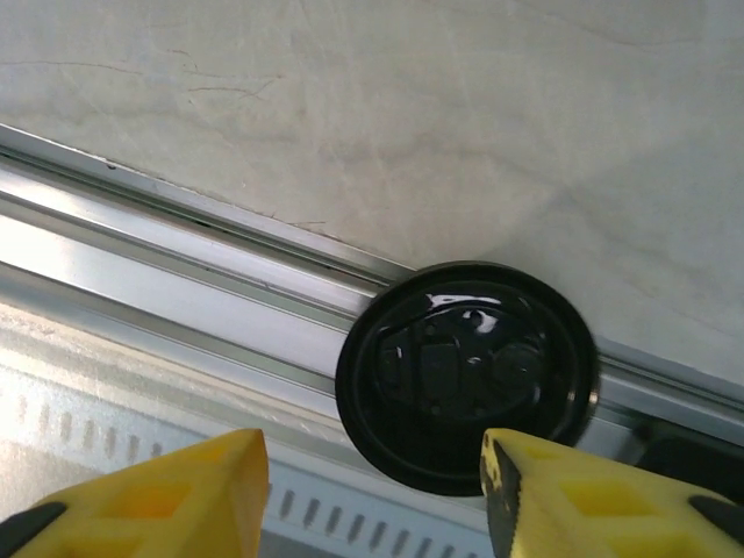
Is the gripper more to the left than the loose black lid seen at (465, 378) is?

Yes.

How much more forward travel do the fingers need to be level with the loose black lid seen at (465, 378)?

In the gripper's forward direction, the gap from the tips to the loose black lid seen at (465, 378) measures 3 inches.

